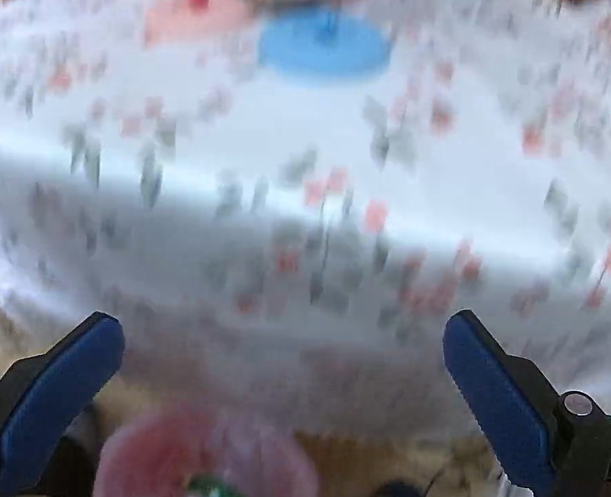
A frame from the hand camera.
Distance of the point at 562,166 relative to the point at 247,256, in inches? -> 7.4 in
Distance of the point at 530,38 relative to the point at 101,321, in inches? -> 16.4 in
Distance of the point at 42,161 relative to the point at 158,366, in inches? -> 10.7 in
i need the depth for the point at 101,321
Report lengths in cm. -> 9.7 cm
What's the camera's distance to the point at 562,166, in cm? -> 21.2 cm
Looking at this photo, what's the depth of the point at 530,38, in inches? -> 12.9 in
